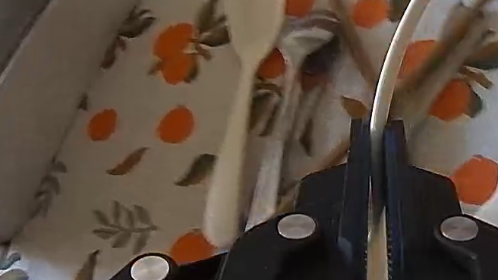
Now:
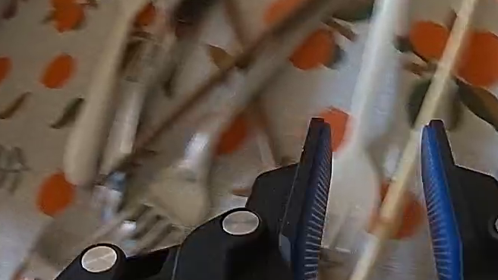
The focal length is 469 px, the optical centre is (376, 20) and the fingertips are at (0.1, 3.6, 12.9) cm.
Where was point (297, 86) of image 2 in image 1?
[441, 137]
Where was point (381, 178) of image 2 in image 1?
out of view
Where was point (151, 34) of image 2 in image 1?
[279, 87]
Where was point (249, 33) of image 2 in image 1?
[383, 83]
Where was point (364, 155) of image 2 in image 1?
out of view
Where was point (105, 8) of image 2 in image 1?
[220, 59]
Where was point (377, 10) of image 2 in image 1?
out of view
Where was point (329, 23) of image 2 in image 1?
[463, 72]
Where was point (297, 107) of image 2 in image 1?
[444, 158]
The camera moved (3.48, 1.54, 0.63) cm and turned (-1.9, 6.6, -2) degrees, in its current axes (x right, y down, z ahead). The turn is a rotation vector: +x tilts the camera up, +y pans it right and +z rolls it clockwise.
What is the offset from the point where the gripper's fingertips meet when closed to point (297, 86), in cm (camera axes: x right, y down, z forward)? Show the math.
Same point in image 1: (441, 137)
Lens distortion: small
With the camera's turn undone = (441, 137) rotated by (1.9, -6.6, 2) degrees = (383, 121)
Disparity in x = 383 - 297 = 86 px
Pixels from centre = 383 - 376 = 7 px
Depth = (focal length * move right - pixels from centre * move ahead) / disparity = (469 * 3.48 - 7 * 0.63) / 86 = (1632.12 - 4.41) / 86 = 1627.71 / 86 = 18.9 cm
Right of the camera = (x - centre x) * depth / focal length = (297 - 376) * 18.9 / 469 = -3.2 cm
Down from the camera = (y - centre y) * depth / focal length = (86 - 20) * 18.9 / 469 = 2.7 cm
From the fingertips = (right, down, depth) - fingertips = (-3.2, 2.7, 18.9) - (0.1, 3.6, 12.9) = (-3.3, -0.9, 6.0) cm
Is that point where the fingertips would close? no
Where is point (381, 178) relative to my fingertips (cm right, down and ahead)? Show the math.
Same point in image 1: out of view, so can't triangulate
Estimated depth ~ 15.6 cm
Right of the camera ~ 0.2 cm
Down from the camera ~ 5.5 cm
From the fingertips = (right, down, depth) - fingertips = (0.2, 5.5, 15.6) - (0.1, 3.6, 12.9) = (0.1, 1.9, 2.7) cm
Is that point where the fingertips would close? no
